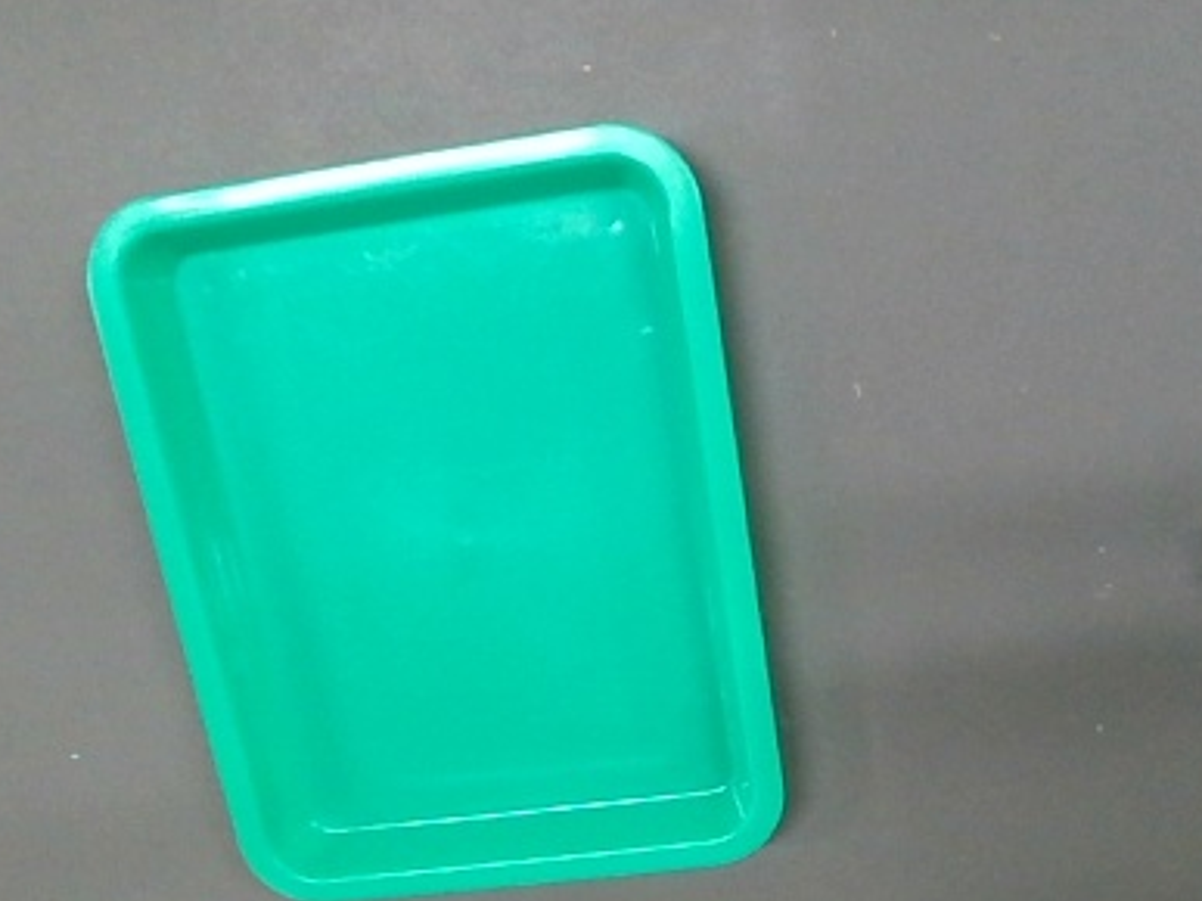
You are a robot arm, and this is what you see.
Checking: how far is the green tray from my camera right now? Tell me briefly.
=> About 54.0 centimeters.
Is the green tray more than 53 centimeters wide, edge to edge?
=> no
